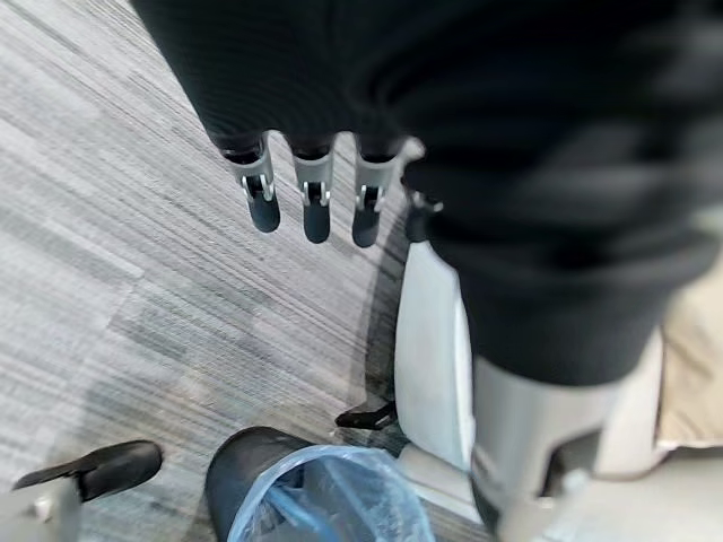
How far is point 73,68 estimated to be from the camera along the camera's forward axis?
521 mm

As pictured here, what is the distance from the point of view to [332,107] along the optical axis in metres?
0.07

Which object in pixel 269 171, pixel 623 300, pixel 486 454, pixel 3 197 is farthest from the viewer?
pixel 3 197

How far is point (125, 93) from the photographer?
0.55m

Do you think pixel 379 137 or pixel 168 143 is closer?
pixel 379 137

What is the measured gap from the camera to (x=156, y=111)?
56.5 cm

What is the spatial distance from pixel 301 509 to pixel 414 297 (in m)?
0.39

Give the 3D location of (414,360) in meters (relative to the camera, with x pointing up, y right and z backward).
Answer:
(-0.124, 0.082, -0.631)

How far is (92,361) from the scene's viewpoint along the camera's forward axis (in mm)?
494

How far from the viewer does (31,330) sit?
46.8cm

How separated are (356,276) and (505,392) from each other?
636 mm

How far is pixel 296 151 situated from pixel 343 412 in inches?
22.93

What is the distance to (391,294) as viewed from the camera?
2.405 ft

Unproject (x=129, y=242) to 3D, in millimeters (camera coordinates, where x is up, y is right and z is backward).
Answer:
(74, -356, -526)

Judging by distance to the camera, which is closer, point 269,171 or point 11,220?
point 269,171

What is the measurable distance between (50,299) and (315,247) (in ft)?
1.29

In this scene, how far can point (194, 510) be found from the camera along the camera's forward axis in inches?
21.06

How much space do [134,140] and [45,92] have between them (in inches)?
4.95

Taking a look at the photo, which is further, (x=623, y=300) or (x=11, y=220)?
(x=11, y=220)

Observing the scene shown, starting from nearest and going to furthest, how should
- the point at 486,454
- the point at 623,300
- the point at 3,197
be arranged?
the point at 623,300 → the point at 486,454 → the point at 3,197

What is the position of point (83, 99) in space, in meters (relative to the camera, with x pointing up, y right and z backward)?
(0.286, -0.424, -0.522)

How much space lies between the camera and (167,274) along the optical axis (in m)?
0.54

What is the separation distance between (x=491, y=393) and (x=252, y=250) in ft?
1.93
